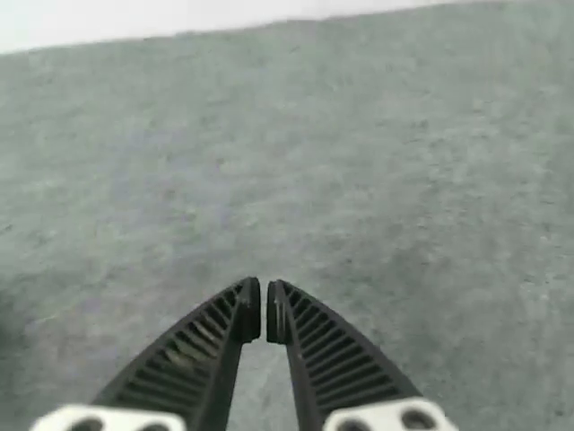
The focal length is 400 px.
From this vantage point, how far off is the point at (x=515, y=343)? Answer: About 240mm
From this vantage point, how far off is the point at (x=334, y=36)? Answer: About 380mm
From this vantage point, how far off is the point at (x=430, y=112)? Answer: About 332mm
